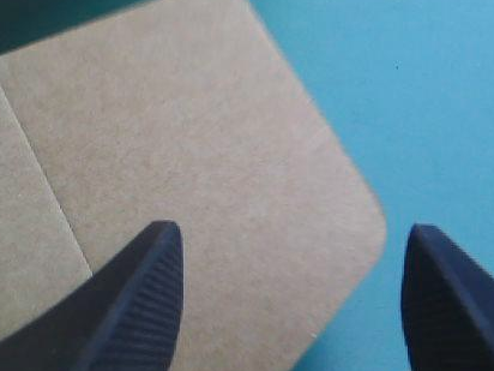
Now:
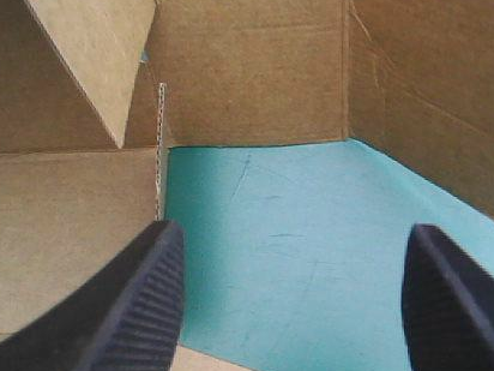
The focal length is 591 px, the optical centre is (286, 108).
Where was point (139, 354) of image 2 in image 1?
on the gripper
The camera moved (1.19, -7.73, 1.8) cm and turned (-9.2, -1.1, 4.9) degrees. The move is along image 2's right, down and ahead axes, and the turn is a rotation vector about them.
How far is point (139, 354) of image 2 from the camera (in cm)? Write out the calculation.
Match in image 1: it moves with the camera, so can't triangulate
Estimated depth ≈ 9.2 cm
